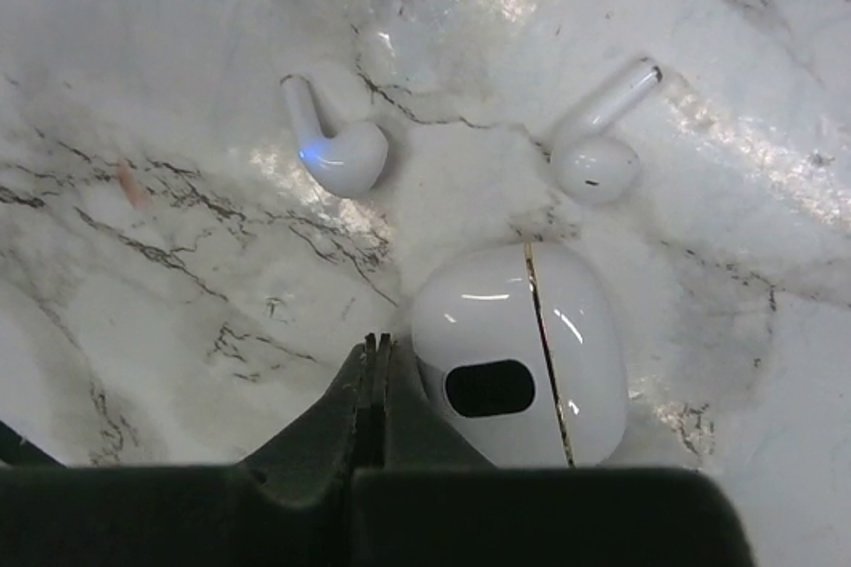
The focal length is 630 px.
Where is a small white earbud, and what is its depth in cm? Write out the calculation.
Location: (595, 167)
Opposite edges: (584, 200), (614, 79)
Apparent size = √((614 - 584)² + (200 - 79)²) = 125 px
Actual size ≈ 2.7 cm
Depth = focal length · actual size / apparent size = 630 · 2.7 / 125 = 13.6 cm
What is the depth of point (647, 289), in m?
0.146
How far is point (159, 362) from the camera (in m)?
0.176
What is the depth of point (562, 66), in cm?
13.7
